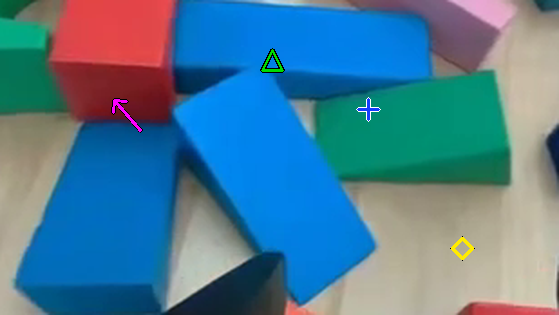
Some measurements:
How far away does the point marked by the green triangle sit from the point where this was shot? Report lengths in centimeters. 18.7
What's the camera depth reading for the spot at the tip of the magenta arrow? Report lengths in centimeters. 17.9
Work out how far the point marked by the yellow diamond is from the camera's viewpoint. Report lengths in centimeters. 17.3
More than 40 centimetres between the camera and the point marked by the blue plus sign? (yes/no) no
